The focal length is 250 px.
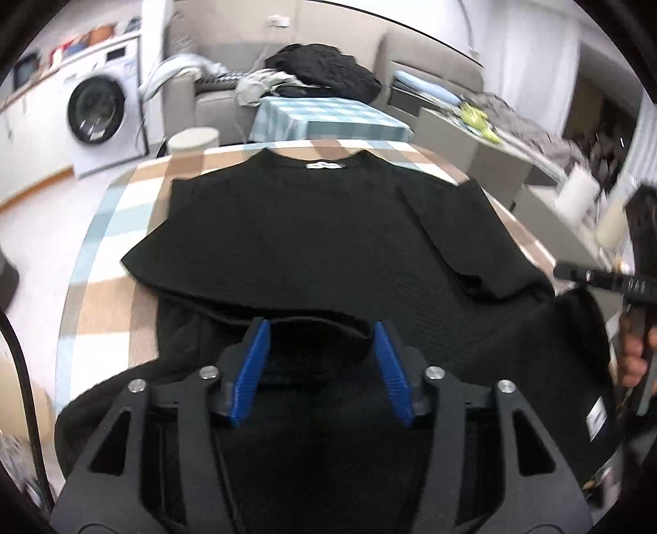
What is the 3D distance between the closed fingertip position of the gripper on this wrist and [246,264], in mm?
117

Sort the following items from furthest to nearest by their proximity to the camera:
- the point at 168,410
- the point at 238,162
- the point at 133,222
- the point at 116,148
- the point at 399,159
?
the point at 116,148 → the point at 399,159 → the point at 238,162 → the point at 133,222 → the point at 168,410

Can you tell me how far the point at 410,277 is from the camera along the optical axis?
0.262m

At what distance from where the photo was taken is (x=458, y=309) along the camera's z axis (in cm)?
23.8

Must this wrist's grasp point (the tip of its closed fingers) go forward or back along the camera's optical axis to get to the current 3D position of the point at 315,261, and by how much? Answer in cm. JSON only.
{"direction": "forward", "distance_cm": 12.0}

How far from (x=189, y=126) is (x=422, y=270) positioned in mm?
1601

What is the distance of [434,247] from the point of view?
311mm

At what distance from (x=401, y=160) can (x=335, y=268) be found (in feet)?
1.291

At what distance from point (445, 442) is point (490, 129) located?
1175 mm

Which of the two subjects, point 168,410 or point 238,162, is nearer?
point 168,410

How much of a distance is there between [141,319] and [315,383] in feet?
0.514

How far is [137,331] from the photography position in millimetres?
168

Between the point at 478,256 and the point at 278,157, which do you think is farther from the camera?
the point at 278,157

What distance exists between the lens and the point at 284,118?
41.65 inches

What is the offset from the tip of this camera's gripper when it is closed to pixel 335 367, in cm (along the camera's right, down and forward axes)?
(1.1, 4.1, 3.2)

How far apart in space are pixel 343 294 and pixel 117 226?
11.84 inches

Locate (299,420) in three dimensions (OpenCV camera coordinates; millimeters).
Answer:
(-12, 104, 136)

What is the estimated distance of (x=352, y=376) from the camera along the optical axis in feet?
0.525

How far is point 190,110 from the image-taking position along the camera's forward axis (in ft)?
3.960

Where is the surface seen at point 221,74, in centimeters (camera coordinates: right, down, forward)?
(-65.5, -123.0, 127.9)

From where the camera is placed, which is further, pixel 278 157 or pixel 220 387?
pixel 278 157

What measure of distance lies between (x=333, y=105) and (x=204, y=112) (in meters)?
0.789

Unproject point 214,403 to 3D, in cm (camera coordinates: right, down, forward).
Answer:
(-3.2, 4.5, 6.3)

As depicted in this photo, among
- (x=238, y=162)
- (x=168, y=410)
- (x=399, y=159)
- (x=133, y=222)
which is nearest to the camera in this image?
(x=168, y=410)

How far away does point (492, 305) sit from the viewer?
0.242 m

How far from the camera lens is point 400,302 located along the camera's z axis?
23.4cm

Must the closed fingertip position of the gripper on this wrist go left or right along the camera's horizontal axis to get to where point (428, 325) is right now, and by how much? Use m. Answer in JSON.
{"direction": "right", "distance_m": 0.105}
